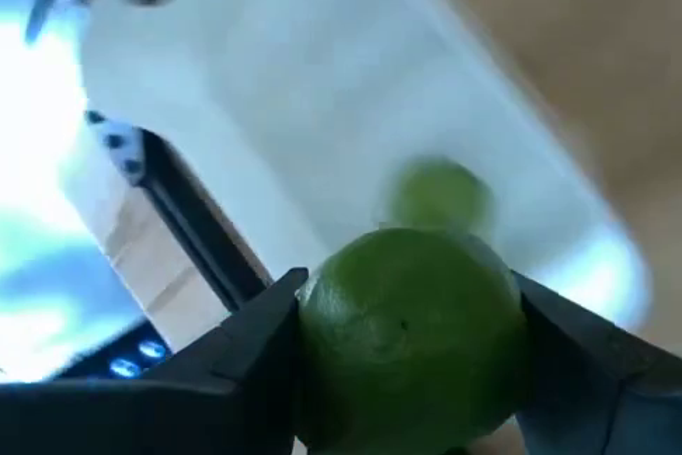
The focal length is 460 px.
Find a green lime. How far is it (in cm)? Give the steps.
Location: (414, 332)
Endpoints: (303, 343), (528, 343)
Size in the image = 528 - 303 = 225 px
True size ~ 4.0 cm
Distance from the camera = focal length * true size / size in the image = 460 * 4.0 / 225 = 8.2 cm
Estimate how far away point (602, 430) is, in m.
0.065
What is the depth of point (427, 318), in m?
0.075
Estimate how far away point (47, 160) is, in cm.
38.1
